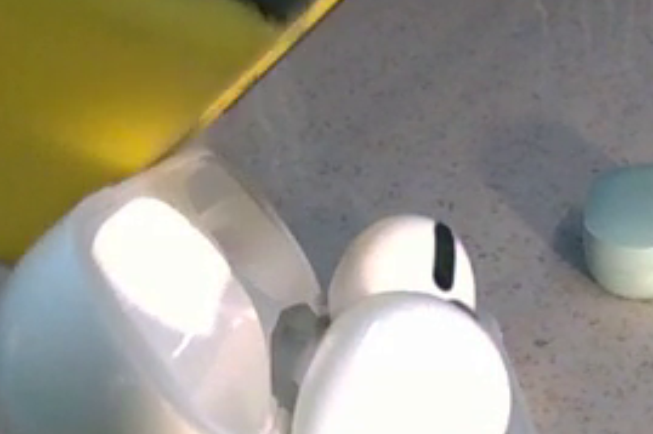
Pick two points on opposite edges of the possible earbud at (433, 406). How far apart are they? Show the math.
Physical size ≈ 1.4 cm
Edges: (297, 406), (510, 406)
Size in pixels = 510 − 297 = 213 px
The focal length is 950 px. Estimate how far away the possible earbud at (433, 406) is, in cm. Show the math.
Distance = focal length × physical size / size in pixels = 950 × 1.4 / 213 = 6.2 cm
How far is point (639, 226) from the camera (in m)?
0.322
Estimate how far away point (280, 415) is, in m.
0.064
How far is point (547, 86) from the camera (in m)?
0.492
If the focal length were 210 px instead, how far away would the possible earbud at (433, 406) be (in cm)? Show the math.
Distance = focal length × physical size / size in pixels = 210 × 1.4 / 213 = 1.4 cm
